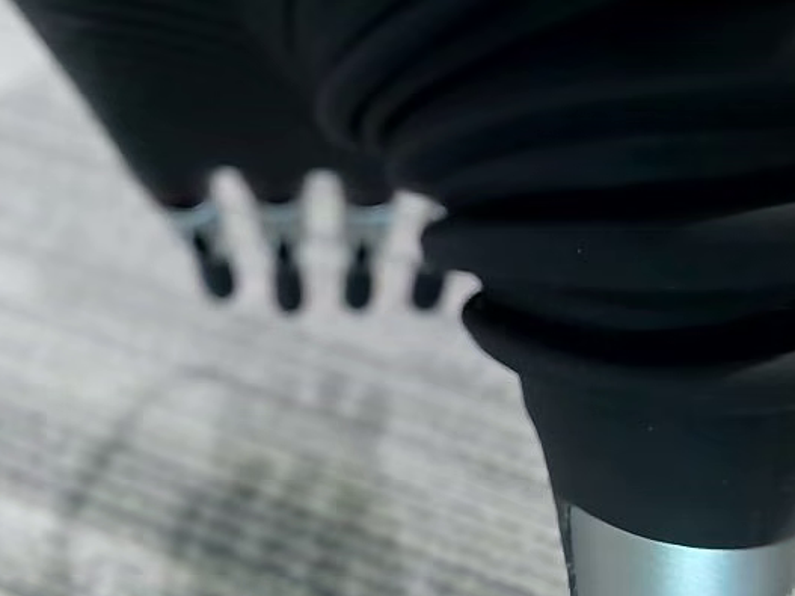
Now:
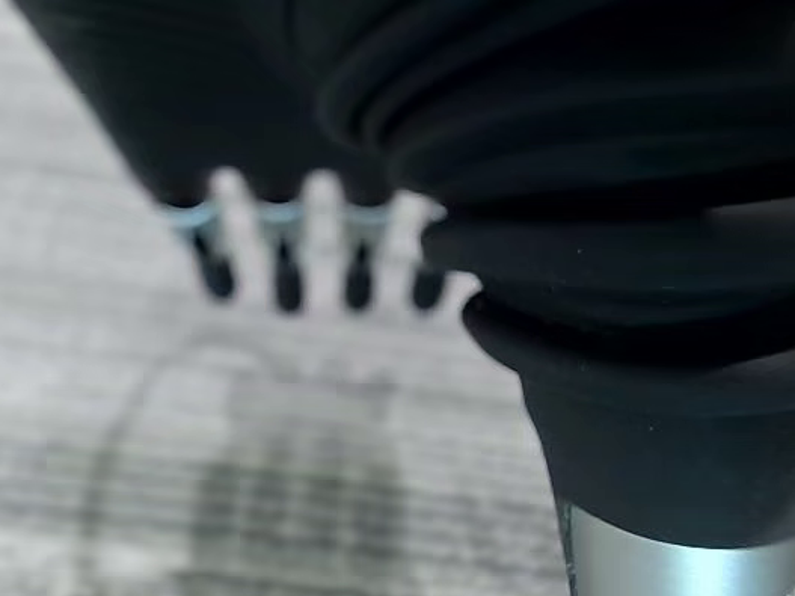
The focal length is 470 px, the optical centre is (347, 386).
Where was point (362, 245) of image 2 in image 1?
on the gripper
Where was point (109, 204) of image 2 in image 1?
hidden
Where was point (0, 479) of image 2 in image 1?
[67, 466]
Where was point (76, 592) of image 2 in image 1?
[115, 594]
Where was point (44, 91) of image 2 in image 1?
hidden
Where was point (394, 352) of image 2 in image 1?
[464, 412]
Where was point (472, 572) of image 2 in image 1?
out of view
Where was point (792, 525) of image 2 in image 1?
on the gripper
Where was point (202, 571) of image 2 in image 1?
out of view
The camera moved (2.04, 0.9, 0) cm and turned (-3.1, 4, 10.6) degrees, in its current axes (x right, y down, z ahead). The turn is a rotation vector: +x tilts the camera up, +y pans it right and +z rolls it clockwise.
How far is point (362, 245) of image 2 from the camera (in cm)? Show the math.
Match in image 1: it moves with the camera, so can't triangulate
Depth ≈ 16.3 cm
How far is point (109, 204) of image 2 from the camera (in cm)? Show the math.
Match in image 1: hidden, so can't triangulate
Depth ≈ 29.2 cm
